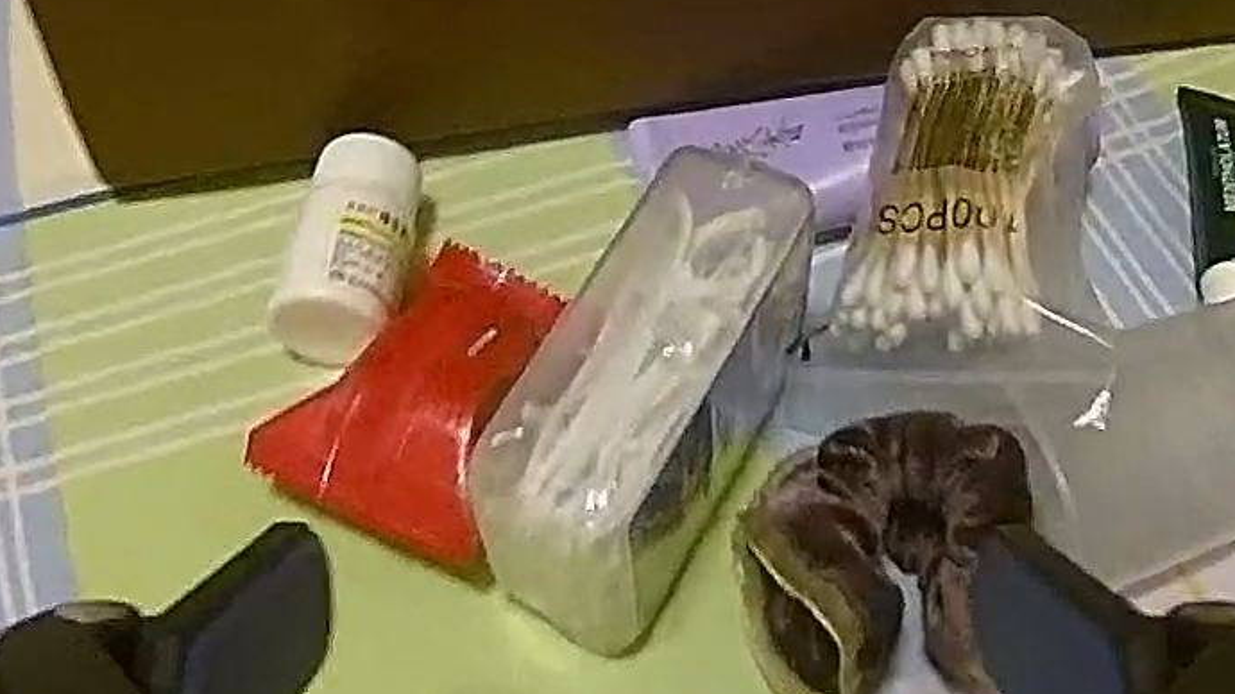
If the image is covered over from the bottom upward, is the white pill bottle located at (348, 260) hidden before the red packet located at (378, 446)?

no

Suppose the image is mirrored so that its top and bottom trade places. Is the red packet located at (378, 446) then on the right or left side?

left

Discarding the one that sits higher in the picture, which of the white pill bottle located at (348, 260) or the red packet located at (378, 446) is kept?

the red packet

Would shoving the white pill bottle located at (348, 260) rightward bring it closer to the middle of the picture?

yes

Suppose you stand behind the camera facing the same way. Which shoulder, right or left, is the white pill bottle located at (348, 260) closer to?

left

